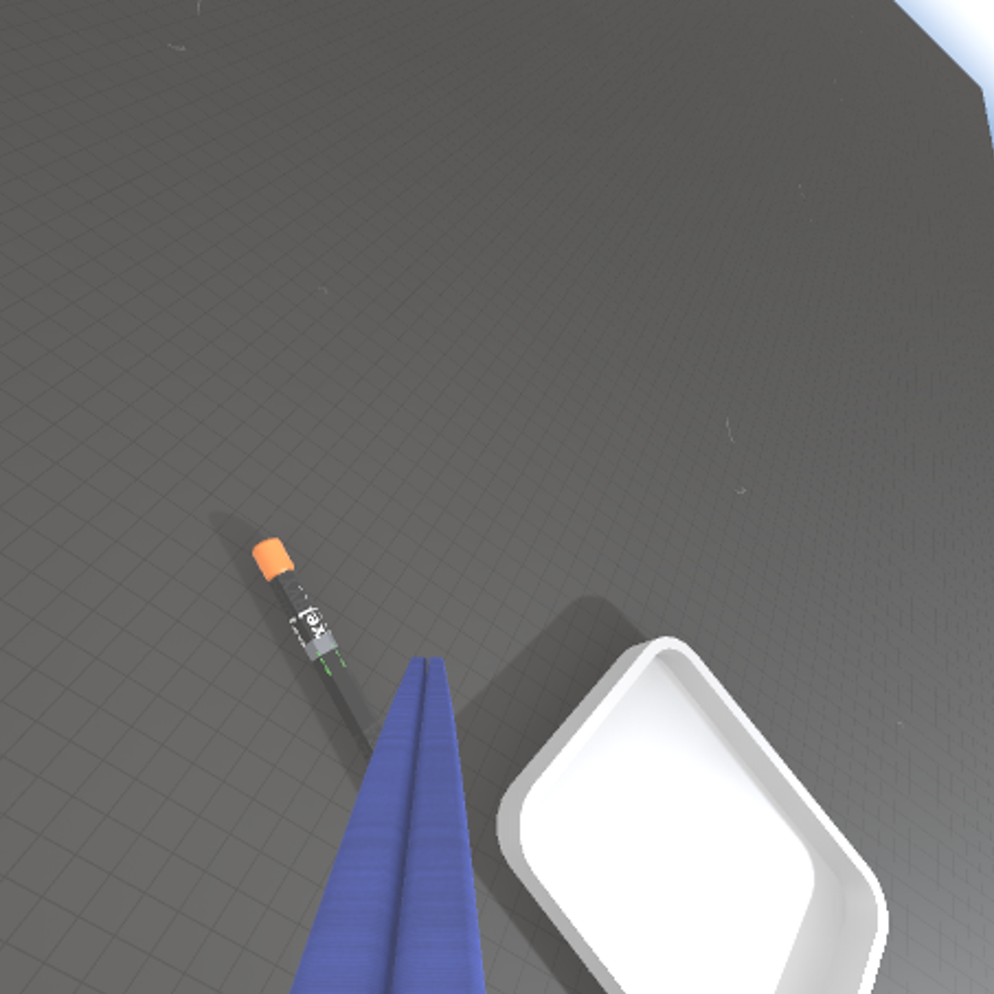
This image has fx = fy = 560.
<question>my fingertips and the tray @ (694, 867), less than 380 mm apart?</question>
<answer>Yes.</answer>
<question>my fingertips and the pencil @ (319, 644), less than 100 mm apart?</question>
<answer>Yes.</answer>
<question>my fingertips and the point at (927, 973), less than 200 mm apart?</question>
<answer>No.</answer>
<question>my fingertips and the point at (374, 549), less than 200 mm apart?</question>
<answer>Yes.</answer>
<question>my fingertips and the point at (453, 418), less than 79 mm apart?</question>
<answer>No.</answer>
